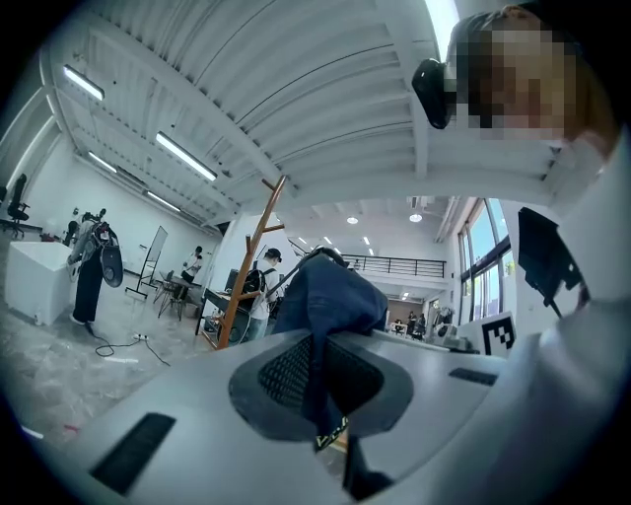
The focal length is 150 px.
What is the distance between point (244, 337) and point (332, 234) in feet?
23.49

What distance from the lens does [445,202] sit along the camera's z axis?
4575mm

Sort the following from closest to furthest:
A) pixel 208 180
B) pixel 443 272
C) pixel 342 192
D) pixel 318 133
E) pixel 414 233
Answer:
pixel 318 133, pixel 342 192, pixel 208 180, pixel 443 272, pixel 414 233

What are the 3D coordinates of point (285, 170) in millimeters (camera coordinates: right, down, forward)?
(-474, -1311, 2143)

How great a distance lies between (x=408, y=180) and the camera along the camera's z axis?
5.215ft

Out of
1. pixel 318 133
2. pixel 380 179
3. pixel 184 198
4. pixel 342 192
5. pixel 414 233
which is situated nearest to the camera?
pixel 318 133

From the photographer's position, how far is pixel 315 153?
174.3cm

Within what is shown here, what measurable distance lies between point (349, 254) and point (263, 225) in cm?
787.8

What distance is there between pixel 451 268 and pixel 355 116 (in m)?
7.03

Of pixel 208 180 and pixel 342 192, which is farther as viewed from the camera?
pixel 208 180

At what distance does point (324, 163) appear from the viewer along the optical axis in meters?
1.87

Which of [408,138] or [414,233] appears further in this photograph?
[414,233]

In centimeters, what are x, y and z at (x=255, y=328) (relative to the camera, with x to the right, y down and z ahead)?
(-69.0, 87.7, 154.5)

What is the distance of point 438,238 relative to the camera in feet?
19.89

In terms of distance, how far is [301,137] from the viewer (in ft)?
5.13

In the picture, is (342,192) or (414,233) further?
(414,233)

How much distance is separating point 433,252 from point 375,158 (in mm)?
7028

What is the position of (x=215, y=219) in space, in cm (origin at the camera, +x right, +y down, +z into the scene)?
(-325.4, -109.9, 425.1)

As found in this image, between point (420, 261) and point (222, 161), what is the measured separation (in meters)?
8.31

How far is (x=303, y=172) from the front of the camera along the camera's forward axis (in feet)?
6.94

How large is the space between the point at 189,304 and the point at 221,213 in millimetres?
2735

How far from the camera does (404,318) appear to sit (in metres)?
8.21

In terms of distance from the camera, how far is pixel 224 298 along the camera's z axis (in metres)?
1.83
